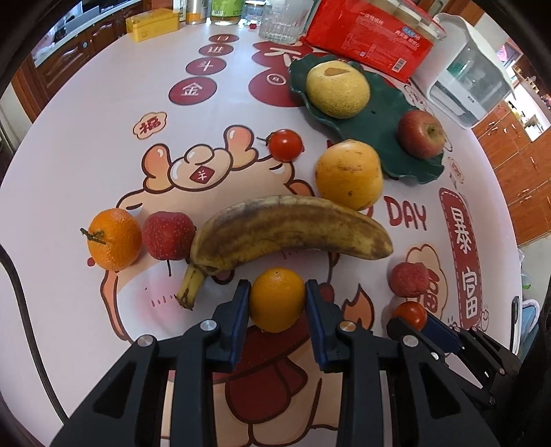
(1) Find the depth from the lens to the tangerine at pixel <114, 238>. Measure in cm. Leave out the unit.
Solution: 9.6
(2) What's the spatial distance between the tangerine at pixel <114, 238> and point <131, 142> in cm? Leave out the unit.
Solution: 11.1
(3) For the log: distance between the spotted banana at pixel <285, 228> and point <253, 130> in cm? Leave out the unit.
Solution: 11.5
